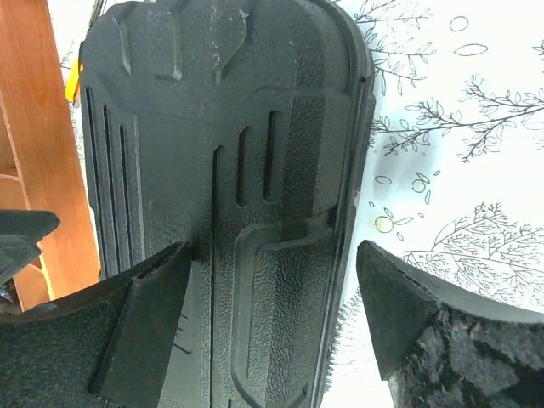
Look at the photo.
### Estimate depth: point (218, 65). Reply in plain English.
Point (218, 65) lies at roughly 5 inches from the camera.

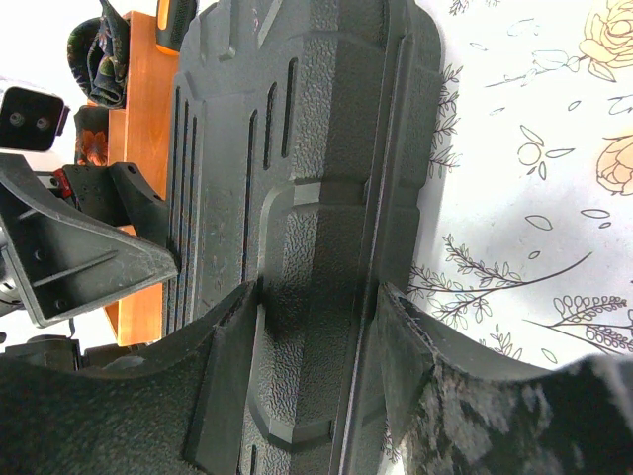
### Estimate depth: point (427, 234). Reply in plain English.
Point (427, 234) lies at roughly 6 inches from the camera.

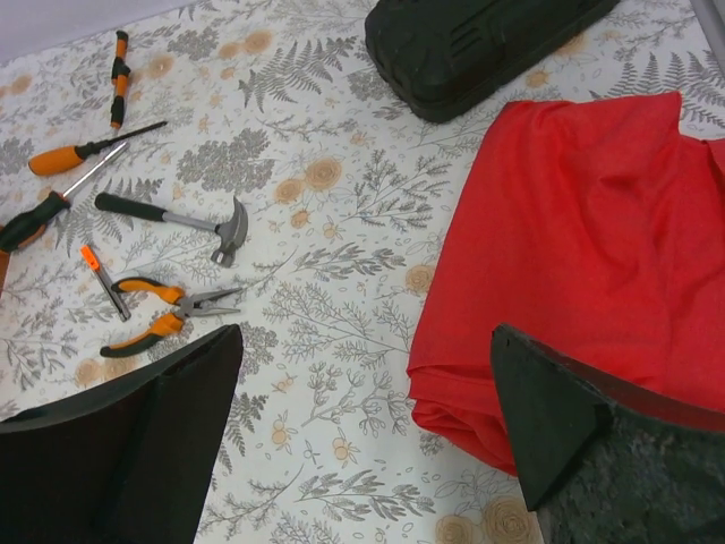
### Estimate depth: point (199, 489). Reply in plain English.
Point (199, 489) lies at roughly 4 inches from the camera.

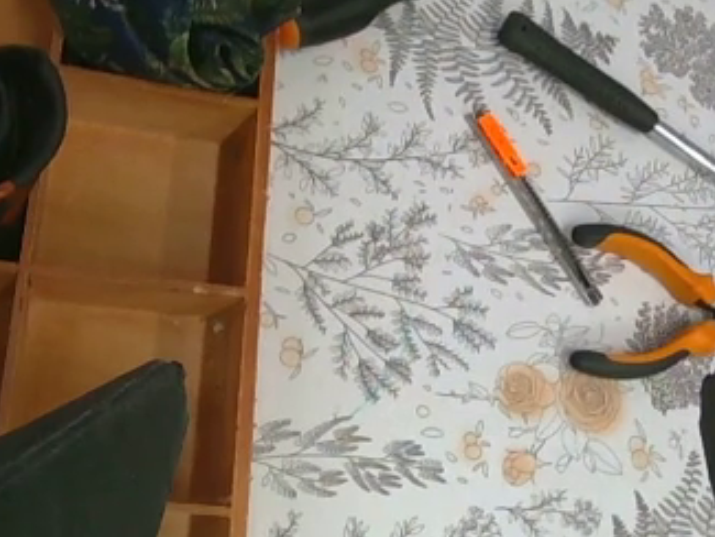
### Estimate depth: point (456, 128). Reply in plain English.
Point (456, 128) lies at roughly 18 inches from the camera.

